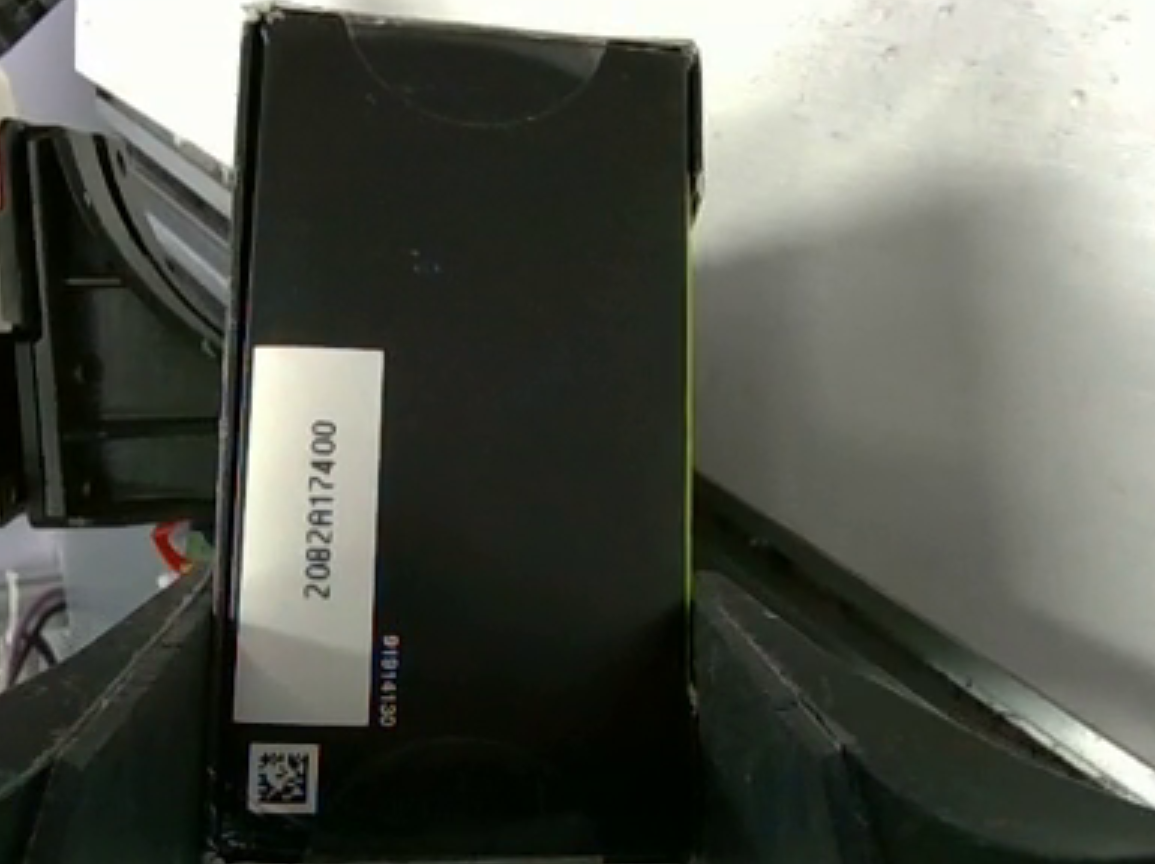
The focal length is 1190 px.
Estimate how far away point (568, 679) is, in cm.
12.7
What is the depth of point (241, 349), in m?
0.133
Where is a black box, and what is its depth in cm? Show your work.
Position in the image: (451, 535)
Opposite edges: (452, 863), (456, 29)
Size in the image = √((456 − 452)² + (863 − 29)²) = 834 px
Real size ≈ 9.4 cm
Distance from the camera = focal length × real size / size in the image = 1190 × 9.4 / 834 = 13.4 cm
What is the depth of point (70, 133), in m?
0.282
